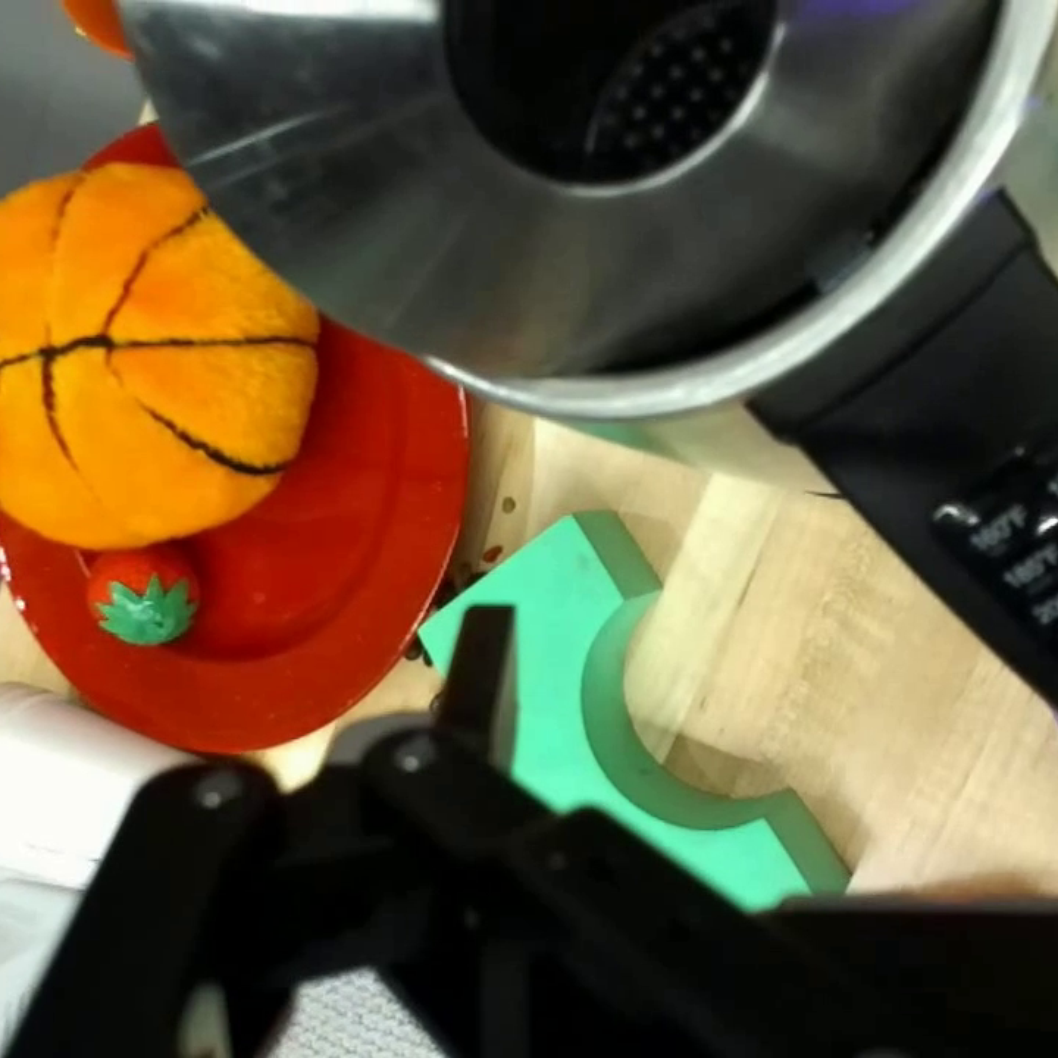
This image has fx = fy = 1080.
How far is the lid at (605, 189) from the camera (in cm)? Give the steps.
Physical span ~ 8.9 cm
Edges: (203, 189), (911, 189)
Span in the image = 911 - 203 = 708 px
Depth = focal length * physical span / span in the image = 1080 * 8.9 / 708 = 13.6 cm
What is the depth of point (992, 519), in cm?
15.0
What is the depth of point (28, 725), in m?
0.445
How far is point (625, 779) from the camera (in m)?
0.363
